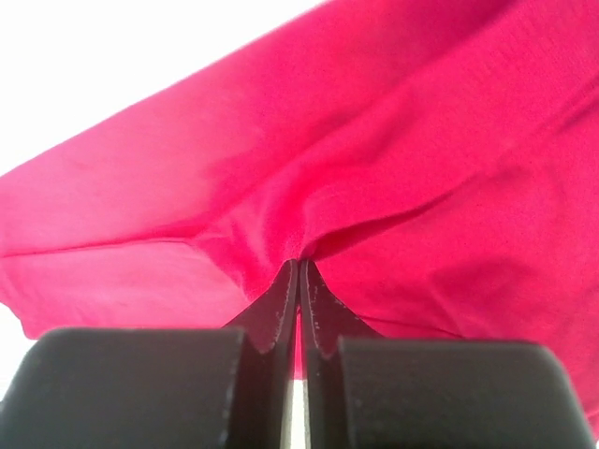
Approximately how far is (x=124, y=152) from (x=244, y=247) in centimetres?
11.4

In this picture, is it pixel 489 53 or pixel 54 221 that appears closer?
pixel 489 53

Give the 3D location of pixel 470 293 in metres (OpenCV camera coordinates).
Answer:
(0.077, 0.032, 0.166)

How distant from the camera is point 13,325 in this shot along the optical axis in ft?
1.758

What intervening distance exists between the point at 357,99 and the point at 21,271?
44.9cm

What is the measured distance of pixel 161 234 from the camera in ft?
0.871

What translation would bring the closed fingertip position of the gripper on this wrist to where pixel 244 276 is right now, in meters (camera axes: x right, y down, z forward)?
(-0.033, 0.015, 0.076)

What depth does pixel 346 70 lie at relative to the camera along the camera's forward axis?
15.6 centimetres

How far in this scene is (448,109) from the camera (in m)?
0.142

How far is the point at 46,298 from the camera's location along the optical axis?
42.3 cm

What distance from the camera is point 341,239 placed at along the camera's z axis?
178mm

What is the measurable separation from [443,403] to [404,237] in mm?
141

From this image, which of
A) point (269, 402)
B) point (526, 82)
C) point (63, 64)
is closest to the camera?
point (269, 402)

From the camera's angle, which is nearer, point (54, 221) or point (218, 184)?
point (218, 184)

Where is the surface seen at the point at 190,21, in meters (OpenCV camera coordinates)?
(-0.061, -0.111, 0.202)

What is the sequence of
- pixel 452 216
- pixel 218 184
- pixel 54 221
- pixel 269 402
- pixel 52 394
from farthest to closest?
1. pixel 54 221
2. pixel 218 184
3. pixel 452 216
4. pixel 269 402
5. pixel 52 394

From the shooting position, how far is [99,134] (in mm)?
263

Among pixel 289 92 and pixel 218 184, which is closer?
pixel 289 92

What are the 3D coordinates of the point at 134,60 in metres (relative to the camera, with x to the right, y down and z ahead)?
(-0.105, -0.102, 0.230)

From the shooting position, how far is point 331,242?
0.180 m

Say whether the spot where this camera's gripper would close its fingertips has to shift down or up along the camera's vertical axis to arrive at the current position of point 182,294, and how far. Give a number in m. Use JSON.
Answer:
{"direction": "down", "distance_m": 0.037}

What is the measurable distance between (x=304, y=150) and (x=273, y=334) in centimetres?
12.0

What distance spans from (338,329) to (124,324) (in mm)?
336

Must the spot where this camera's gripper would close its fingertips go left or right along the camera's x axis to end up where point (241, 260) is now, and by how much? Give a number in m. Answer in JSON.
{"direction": "left", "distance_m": 0.035}

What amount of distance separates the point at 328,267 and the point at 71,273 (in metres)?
0.303

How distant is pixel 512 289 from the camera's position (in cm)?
15.7

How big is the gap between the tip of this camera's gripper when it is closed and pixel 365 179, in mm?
50
